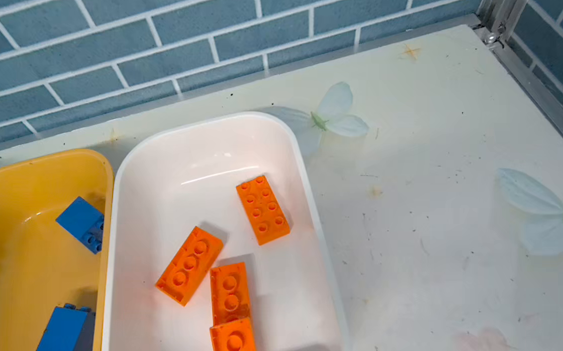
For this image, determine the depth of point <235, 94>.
43.6 cm

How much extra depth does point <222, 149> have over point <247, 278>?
4.7 cm

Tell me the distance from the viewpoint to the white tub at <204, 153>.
34.2 cm

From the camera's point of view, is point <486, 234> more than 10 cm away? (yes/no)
Yes

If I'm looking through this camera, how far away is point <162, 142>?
32.0 cm

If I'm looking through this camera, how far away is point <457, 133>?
37.6 cm

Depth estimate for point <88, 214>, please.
31.0 cm

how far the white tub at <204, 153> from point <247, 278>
12.6 cm

